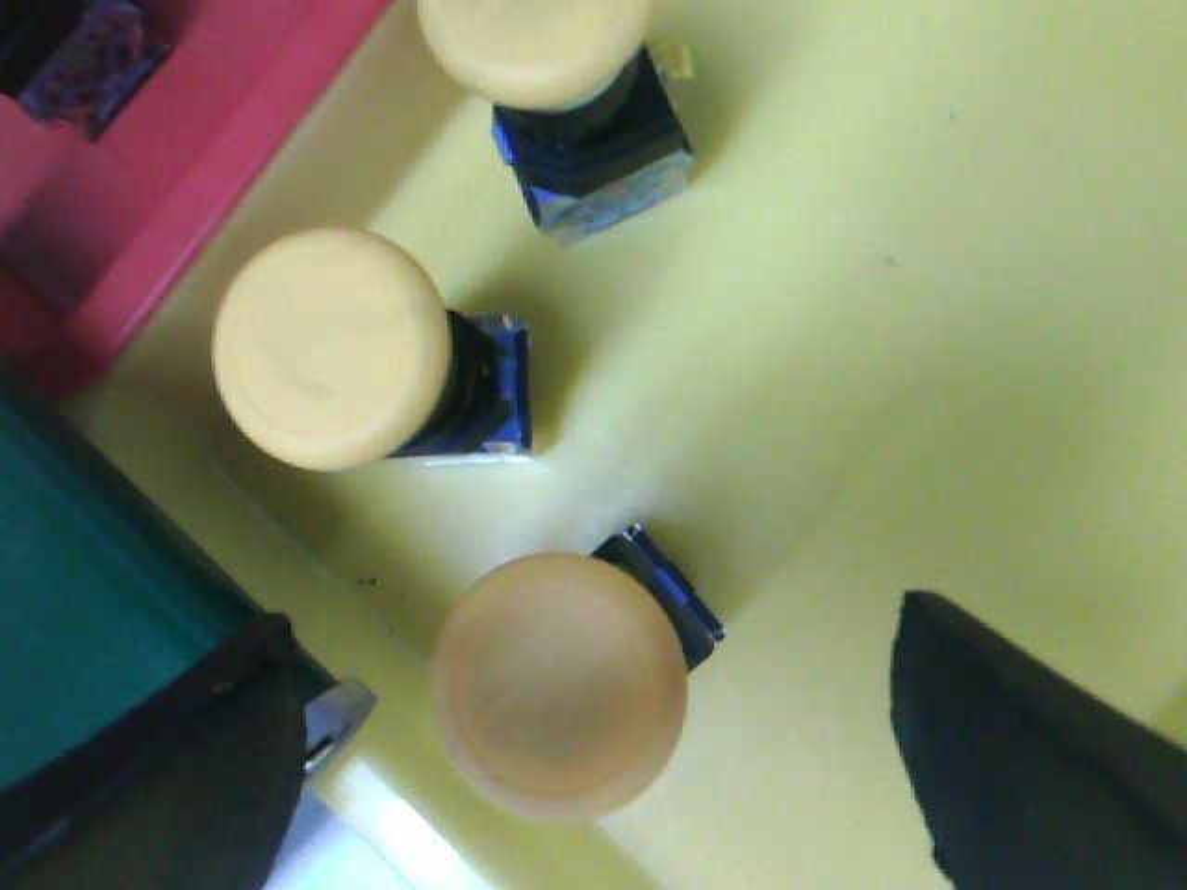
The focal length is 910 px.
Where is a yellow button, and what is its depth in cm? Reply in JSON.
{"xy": [331, 325], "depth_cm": 14.2}
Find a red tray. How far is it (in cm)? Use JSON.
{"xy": [104, 217], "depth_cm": 23.5}
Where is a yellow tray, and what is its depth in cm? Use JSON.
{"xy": [872, 369], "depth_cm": 20.1}
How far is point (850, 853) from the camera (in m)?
0.193
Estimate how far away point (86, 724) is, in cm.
15.1
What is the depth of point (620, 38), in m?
0.137
